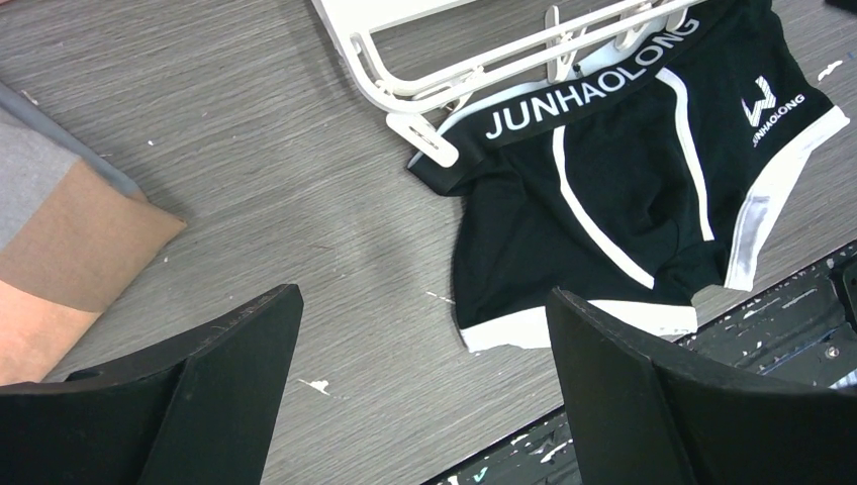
(1) Given a maximum fingertip travel of 200 millimeters, is the underwear near (626, 169) within reach of the gripper?
[1] Yes [2] No
Solution: [2] No
(2) The underwear near (626, 169) needs to end up where the white clip near (561, 65) is; how far left/right, up/down and forward/back should it go by the camera's axes?
[1] 57 millimeters to the right / 68 millimeters up / 27 millimeters back [2] 57 millimeters to the right / 68 millimeters down / 27 millimeters back [3] 57 millimeters to the left / 68 millimeters up / 27 millimeters back [4] 57 millimeters to the left / 68 millimeters down / 27 millimeters back
Solution: [3] 57 millimeters to the left / 68 millimeters up / 27 millimeters back
